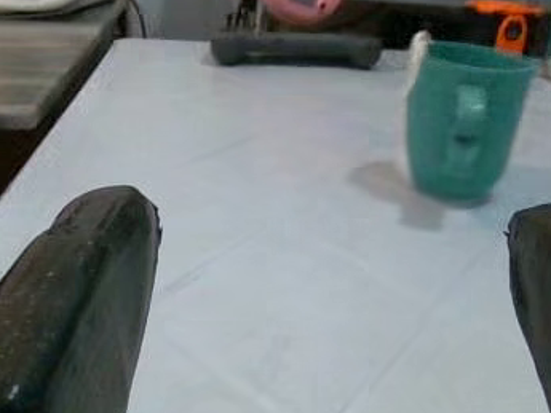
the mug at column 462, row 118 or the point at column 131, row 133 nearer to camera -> The mug at column 462, row 118
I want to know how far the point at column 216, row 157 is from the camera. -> About 47.4 centimetres
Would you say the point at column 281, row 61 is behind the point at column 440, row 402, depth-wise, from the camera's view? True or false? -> True
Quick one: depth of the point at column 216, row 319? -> About 29.2 centimetres
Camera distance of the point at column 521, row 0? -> About 86.0 centimetres
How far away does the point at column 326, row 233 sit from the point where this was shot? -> About 37.6 centimetres
